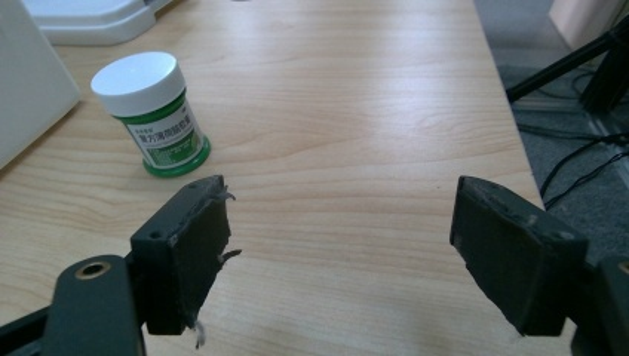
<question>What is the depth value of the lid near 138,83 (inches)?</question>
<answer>Looks like 5.8 in.</answer>
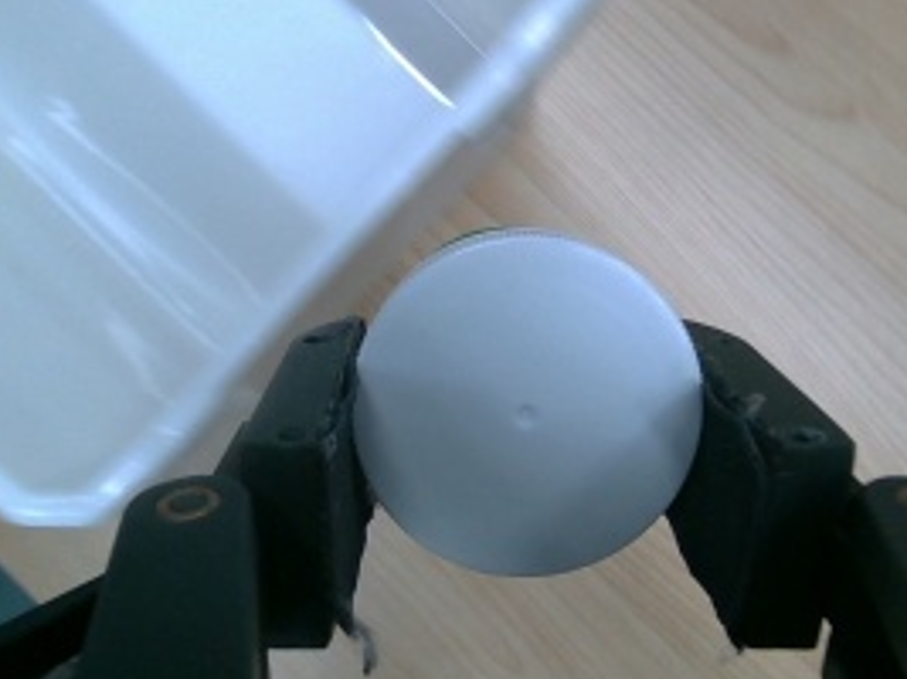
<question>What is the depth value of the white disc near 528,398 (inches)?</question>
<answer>Looks like 3.3 in.</answer>
